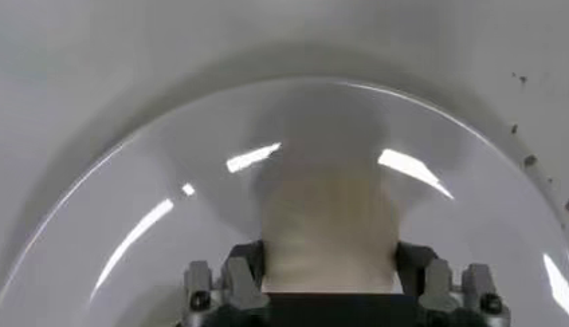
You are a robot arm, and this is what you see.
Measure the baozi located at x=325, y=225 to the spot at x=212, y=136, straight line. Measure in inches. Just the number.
2.9
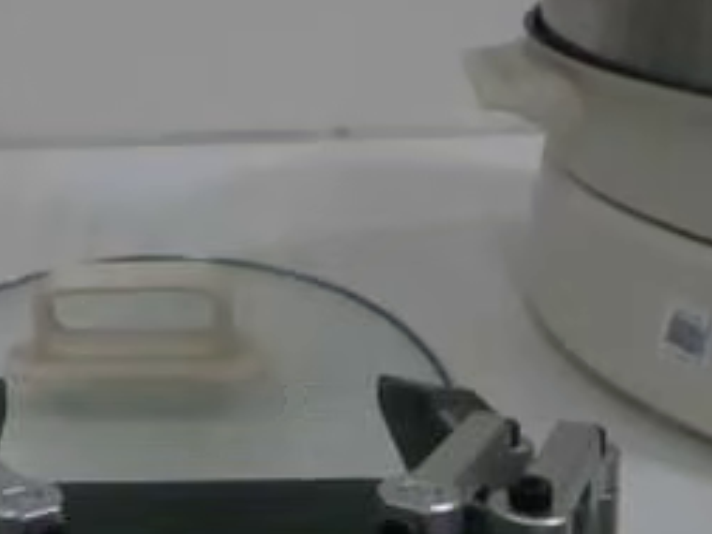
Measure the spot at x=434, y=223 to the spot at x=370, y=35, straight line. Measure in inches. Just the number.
7.7
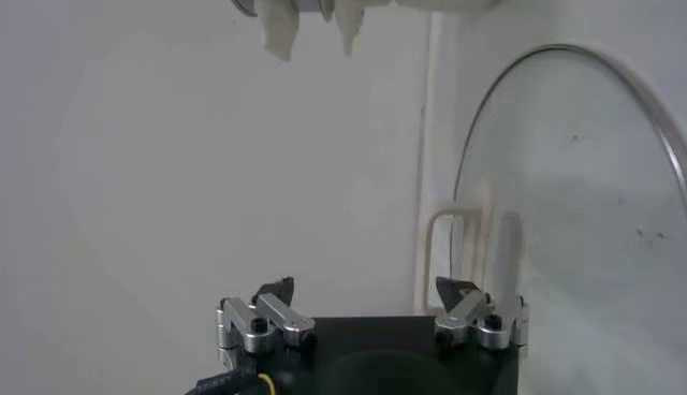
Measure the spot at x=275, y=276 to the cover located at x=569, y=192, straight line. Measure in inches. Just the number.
21.6
